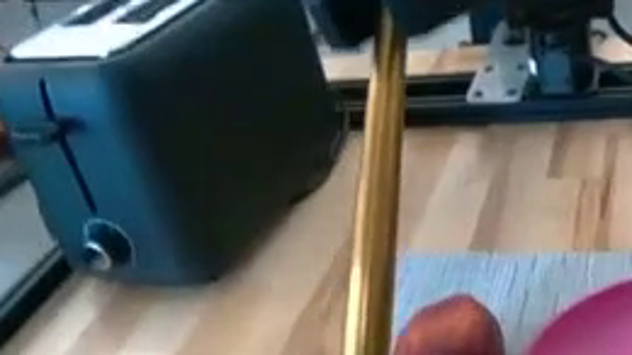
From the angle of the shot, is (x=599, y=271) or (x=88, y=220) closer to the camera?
(x=599, y=271)

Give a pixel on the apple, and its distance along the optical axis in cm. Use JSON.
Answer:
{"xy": [448, 336], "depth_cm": 39.1}

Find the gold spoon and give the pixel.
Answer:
(370,249)

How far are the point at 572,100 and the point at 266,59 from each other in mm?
265

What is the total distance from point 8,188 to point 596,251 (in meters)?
2.833

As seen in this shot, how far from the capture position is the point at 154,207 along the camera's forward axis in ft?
1.812

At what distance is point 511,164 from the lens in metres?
0.640

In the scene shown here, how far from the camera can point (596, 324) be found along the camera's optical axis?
1.405ft

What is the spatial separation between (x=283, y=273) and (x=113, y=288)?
5.35 inches

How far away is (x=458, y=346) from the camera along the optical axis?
385mm

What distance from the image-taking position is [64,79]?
52.4 centimetres

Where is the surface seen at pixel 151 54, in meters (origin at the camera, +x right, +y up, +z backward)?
(-0.099, 0.075, -0.530)

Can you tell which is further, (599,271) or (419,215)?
(419,215)

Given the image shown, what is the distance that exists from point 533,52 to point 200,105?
0.988 ft

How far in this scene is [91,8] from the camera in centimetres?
61.2

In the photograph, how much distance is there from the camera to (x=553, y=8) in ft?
2.057

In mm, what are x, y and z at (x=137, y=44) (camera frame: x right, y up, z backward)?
(-108, 81, -530)

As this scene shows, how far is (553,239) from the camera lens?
0.536 m
